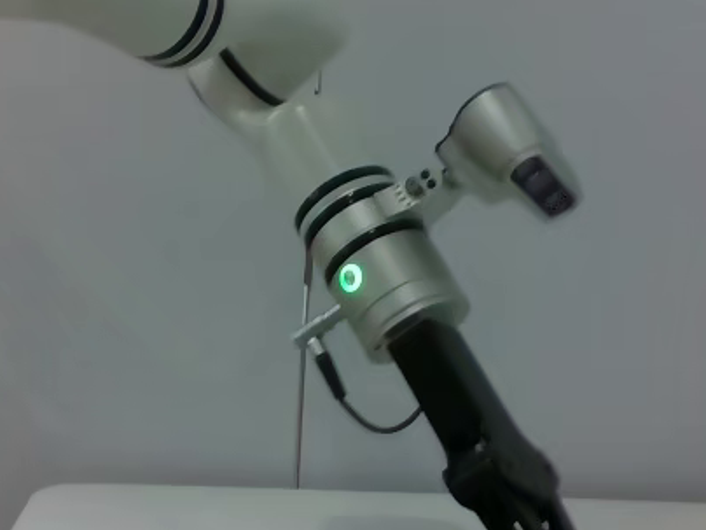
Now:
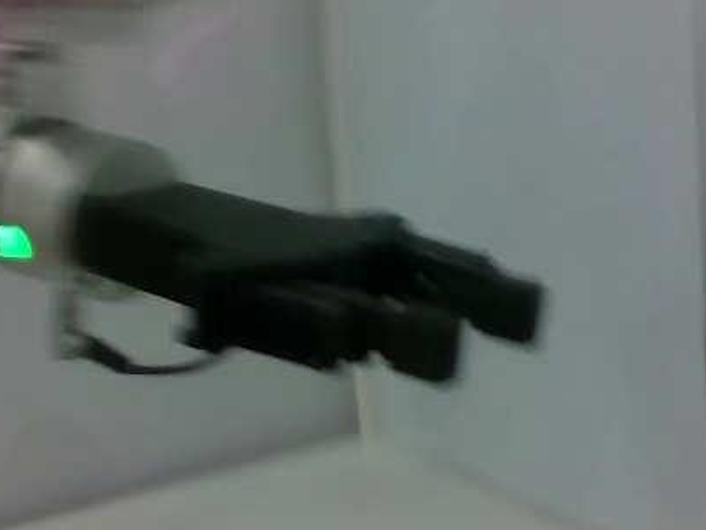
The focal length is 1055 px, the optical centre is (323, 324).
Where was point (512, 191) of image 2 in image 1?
out of view
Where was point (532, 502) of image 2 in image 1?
out of view
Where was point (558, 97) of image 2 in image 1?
out of view
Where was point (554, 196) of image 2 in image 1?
out of view
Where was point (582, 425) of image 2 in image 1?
out of view
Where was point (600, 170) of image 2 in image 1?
out of view
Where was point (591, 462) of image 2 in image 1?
out of view
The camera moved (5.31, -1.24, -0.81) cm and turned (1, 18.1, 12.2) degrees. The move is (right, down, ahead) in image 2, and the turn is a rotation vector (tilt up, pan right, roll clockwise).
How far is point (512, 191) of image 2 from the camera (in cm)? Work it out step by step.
In image 1: out of view, so can't triangulate
Estimated depth: about 67.9 cm
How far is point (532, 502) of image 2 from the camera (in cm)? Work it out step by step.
In image 1: out of view, so can't triangulate
Estimated depth: about 70.9 cm
